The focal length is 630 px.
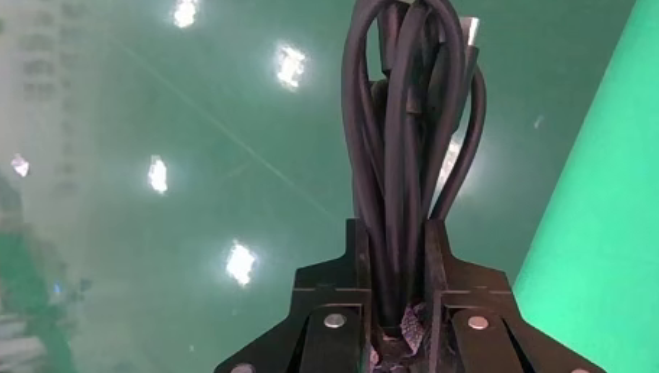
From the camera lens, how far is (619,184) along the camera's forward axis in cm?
37.6

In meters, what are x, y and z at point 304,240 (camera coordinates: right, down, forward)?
(-0.024, 0.054, 0.621)

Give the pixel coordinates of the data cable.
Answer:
(403, 122)

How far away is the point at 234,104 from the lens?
700mm

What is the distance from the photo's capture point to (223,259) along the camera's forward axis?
75.0 cm

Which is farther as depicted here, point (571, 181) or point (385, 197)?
point (571, 181)

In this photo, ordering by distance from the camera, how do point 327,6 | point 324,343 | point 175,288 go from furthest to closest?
point 175,288, point 327,6, point 324,343

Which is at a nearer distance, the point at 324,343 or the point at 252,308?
the point at 324,343

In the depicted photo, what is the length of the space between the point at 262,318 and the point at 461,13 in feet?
1.306

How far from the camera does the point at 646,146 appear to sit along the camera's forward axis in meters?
0.362

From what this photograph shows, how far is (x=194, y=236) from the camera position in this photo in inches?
31.50

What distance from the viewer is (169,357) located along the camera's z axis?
0.891m

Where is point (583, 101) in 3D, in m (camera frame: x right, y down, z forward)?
(0.159, -0.053, 0.390)

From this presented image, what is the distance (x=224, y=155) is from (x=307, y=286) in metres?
0.602

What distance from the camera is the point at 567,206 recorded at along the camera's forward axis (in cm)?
40.3

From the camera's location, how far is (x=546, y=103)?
1.341ft

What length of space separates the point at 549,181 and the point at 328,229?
0.236 m

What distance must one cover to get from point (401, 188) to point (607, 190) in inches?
11.07
